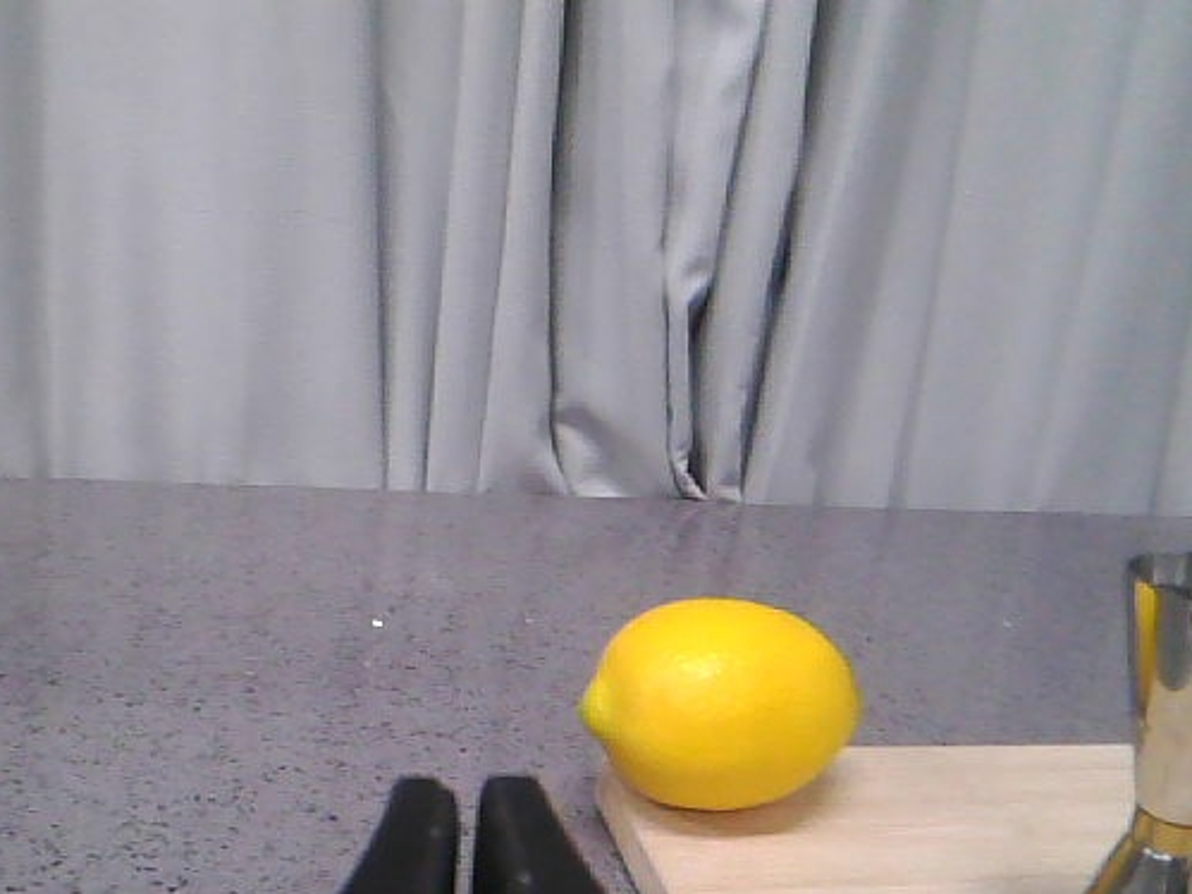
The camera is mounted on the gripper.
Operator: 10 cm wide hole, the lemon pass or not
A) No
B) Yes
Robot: B
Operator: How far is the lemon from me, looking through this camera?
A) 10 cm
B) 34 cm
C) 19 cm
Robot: B
